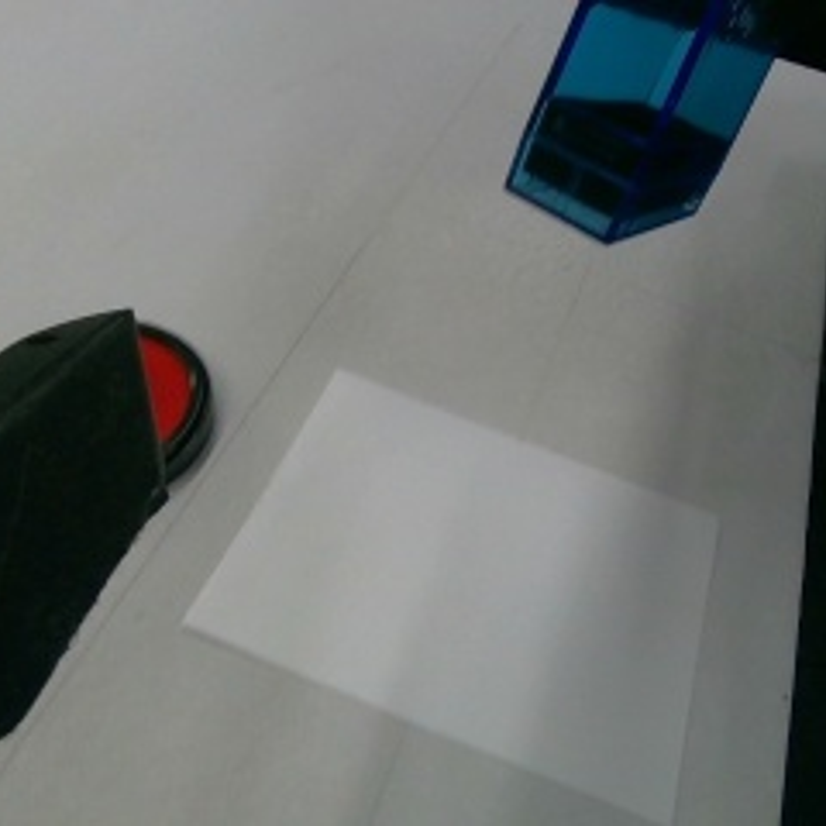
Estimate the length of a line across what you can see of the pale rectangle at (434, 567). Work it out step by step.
True size: about 14.8 cm
Edge pixels: (264, 498), (694, 673)
Apparent size = sqrt((694 - 264)^2 + (673 - 498)^2) = 464 px
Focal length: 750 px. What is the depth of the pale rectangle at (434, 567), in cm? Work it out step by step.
Depth = focal length * true size / apparent size = 750 * 14.8 / 464 = 23.9 cm
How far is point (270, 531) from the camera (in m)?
0.238
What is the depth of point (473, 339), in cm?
29.9
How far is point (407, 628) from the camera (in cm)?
22.8
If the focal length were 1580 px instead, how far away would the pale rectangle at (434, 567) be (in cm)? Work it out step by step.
Depth = focal length * true size / apparent size = 1580 * 14.8 / 464 = 50.4 cm
